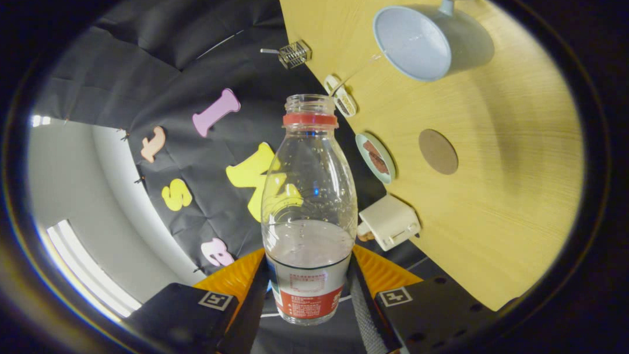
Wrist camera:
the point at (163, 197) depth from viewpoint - 954 mm.
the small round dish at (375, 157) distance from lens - 563 mm.
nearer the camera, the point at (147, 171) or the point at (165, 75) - The point at (165, 75).
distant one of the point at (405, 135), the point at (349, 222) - The point at (405, 135).
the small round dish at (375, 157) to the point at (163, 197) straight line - 1253 mm.
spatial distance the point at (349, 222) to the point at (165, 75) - 1309 mm.
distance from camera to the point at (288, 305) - 110 mm.
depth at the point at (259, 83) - 780 mm.
